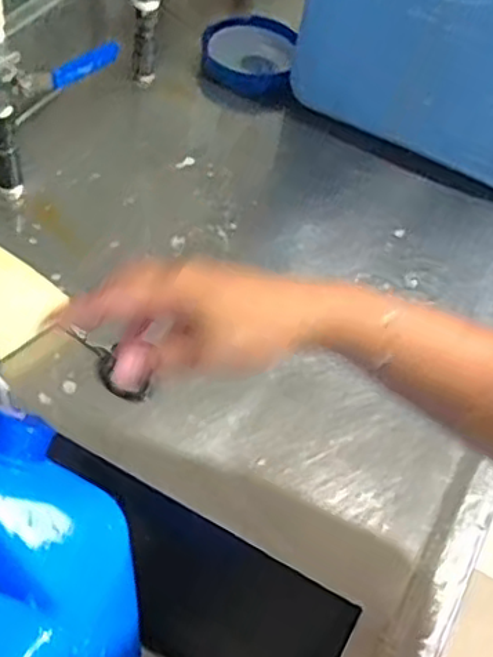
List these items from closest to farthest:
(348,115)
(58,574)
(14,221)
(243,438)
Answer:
(58,574) → (243,438) → (14,221) → (348,115)

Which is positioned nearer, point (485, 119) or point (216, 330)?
point (216, 330)

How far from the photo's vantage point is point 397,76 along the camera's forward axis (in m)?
0.812

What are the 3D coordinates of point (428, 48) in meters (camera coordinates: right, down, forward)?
(0.173, -0.266, 0.778)

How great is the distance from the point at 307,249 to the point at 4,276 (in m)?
0.292

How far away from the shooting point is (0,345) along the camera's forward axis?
643 millimetres

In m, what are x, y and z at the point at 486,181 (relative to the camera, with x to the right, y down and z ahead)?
(0.256, -0.156, 0.867)

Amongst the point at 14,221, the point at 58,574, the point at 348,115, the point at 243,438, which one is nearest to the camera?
the point at 58,574

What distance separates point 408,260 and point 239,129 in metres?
0.258

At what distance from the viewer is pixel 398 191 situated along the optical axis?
86.0 cm

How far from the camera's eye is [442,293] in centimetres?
77.2

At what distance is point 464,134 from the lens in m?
0.835

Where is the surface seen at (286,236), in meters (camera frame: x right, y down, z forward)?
(0.039, -0.090, 0.790)

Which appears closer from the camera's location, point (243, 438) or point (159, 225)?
point (243, 438)

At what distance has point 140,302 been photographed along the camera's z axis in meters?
0.441

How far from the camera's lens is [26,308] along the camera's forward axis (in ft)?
2.166

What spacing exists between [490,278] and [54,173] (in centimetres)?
45.1

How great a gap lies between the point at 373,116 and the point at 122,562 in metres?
0.587

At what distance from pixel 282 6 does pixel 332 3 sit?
0.365m

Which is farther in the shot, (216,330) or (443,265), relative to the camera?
(443,265)

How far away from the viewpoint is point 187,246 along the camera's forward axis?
29.95 inches

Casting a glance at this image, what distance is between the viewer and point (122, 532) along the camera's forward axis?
46.8 centimetres

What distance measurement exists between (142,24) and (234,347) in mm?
566
